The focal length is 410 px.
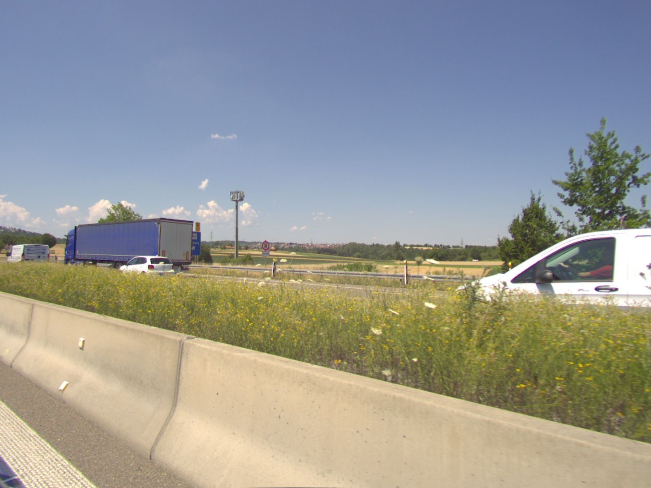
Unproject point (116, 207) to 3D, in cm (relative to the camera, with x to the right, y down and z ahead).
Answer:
(-2853, -483, 5340)

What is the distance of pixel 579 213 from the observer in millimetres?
22328

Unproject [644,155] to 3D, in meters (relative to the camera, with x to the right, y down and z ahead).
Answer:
(14.38, -3.89, 19.45)

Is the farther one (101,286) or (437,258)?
(101,286)

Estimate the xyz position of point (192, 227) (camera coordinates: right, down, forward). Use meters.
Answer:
(-8.94, -1.04, 26.50)

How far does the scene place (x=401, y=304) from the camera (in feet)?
44.6

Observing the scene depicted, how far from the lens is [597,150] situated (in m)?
20.5

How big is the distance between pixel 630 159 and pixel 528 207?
474 centimetres

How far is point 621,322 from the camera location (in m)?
2.31

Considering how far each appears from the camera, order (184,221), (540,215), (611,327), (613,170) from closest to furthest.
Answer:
(611,327) → (613,170) → (540,215) → (184,221)

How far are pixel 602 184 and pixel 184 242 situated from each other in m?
23.3

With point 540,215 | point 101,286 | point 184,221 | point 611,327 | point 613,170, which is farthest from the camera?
point 184,221

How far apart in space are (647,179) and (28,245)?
130 feet

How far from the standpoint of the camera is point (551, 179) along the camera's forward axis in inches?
828

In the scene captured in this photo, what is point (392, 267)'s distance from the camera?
4.21 meters

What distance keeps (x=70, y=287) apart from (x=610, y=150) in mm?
23414

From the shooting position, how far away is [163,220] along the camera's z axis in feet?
82.8

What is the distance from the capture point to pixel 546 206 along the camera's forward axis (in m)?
22.9

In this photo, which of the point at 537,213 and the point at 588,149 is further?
the point at 537,213

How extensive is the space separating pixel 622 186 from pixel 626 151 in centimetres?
249

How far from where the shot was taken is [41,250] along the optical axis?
102ft

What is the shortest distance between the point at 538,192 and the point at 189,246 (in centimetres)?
2113
